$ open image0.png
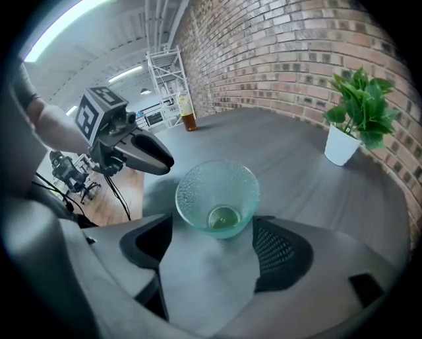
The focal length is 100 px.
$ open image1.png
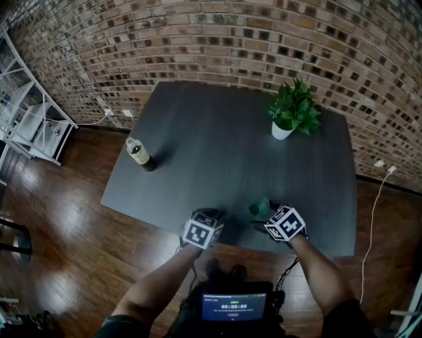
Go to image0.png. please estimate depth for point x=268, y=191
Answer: 17.4 centimeters
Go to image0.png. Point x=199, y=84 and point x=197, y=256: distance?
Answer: 181.2 centimeters
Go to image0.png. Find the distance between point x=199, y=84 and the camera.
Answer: 126.4 centimeters
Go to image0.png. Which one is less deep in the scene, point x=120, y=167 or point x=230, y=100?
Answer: point x=120, y=167
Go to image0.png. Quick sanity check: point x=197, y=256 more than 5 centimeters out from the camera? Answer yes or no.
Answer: yes
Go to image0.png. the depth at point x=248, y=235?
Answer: 12.6 centimeters
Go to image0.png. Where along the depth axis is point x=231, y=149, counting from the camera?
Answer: 30.0 centimeters
